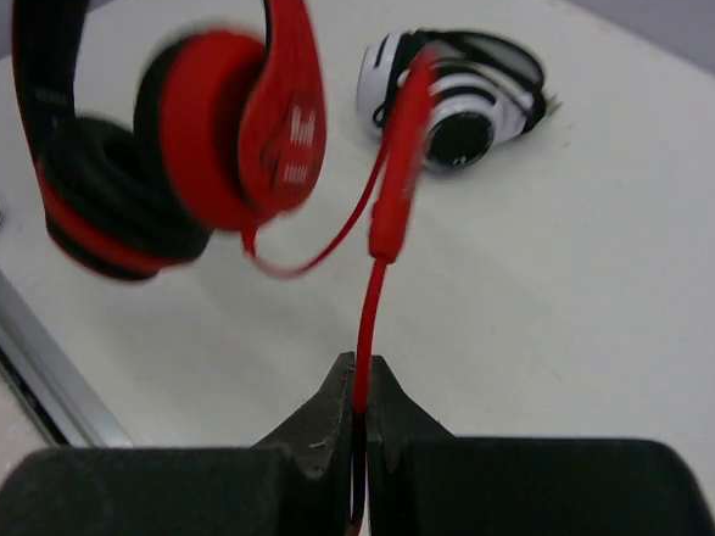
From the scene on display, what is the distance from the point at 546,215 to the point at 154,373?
38.2 centimetres

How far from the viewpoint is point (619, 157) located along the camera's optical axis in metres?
0.492

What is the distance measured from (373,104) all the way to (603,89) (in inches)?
11.22

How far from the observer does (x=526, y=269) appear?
432 millimetres

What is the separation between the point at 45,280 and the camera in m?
0.435

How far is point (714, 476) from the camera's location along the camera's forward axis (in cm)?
34.7

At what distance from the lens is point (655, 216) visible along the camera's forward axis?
45.8 cm

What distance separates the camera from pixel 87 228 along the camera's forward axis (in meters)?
0.216

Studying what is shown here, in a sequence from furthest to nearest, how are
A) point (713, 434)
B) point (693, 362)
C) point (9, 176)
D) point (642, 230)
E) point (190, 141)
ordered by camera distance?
point (9, 176), point (642, 230), point (693, 362), point (713, 434), point (190, 141)

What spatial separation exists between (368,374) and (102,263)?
169 millimetres

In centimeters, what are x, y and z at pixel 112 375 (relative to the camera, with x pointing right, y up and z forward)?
(-20.2, -8.9, 39.2)

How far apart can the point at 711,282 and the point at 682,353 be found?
0.269 feet

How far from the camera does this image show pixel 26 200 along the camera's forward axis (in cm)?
47.7

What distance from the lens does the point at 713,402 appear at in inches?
14.68

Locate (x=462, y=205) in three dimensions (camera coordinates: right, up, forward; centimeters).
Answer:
(10.2, 6.1, 46.6)

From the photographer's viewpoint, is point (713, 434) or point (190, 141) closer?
point (190, 141)

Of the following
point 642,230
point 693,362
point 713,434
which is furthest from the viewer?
point 642,230

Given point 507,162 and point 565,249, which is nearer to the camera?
point 565,249

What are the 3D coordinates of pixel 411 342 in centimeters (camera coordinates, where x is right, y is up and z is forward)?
(4.5, -6.3, 40.1)

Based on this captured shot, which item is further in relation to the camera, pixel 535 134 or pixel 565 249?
pixel 535 134

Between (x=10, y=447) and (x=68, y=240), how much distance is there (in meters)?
0.238

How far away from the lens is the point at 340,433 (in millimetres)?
84

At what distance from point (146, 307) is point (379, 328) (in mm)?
205
